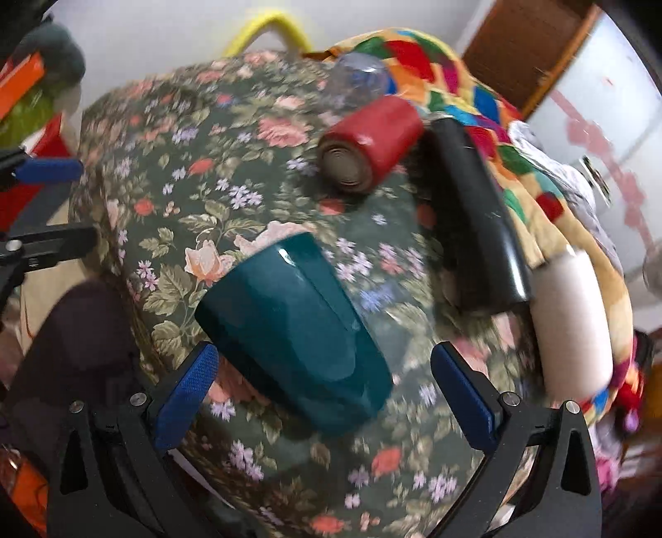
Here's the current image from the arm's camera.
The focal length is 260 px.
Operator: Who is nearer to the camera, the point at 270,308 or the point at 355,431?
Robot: the point at 270,308
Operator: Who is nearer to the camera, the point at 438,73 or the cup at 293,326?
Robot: the cup at 293,326
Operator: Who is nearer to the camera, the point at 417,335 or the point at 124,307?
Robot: the point at 417,335
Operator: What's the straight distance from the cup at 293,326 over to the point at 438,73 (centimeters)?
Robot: about 79.8 centimeters
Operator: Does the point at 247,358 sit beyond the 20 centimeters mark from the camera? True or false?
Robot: false
